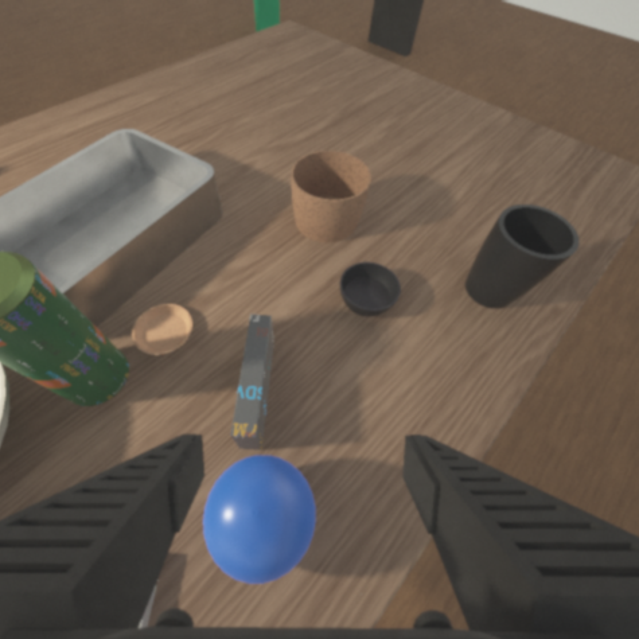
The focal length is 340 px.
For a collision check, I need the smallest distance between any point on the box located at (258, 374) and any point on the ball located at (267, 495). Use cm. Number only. 1.0
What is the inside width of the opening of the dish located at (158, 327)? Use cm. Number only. 5.0
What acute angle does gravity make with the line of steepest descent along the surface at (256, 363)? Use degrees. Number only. 89
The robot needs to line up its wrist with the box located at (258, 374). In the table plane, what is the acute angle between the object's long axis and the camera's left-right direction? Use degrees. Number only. 88
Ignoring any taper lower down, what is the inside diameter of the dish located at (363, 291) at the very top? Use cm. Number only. 5.5
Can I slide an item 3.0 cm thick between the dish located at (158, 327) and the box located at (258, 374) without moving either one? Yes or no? Yes
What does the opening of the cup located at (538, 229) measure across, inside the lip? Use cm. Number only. 5.6
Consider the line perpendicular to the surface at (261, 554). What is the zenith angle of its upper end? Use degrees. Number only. 36
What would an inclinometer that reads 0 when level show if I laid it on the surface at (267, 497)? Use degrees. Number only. 17
